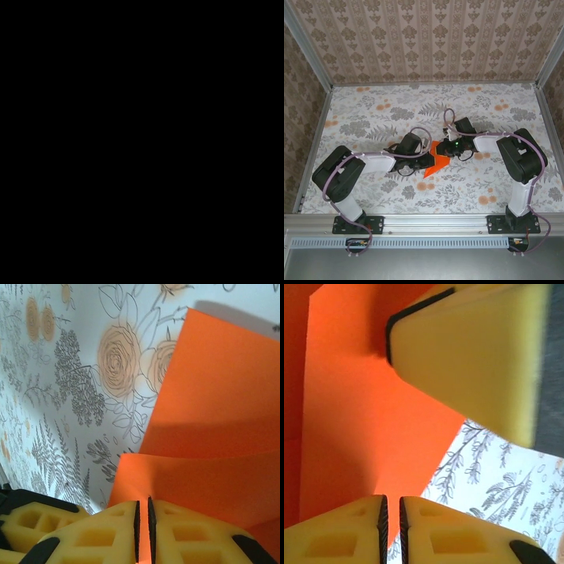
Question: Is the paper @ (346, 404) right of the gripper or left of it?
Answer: left

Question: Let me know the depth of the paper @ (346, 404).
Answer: 3.9 inches

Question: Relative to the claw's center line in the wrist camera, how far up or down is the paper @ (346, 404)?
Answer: up by 1.0 inches

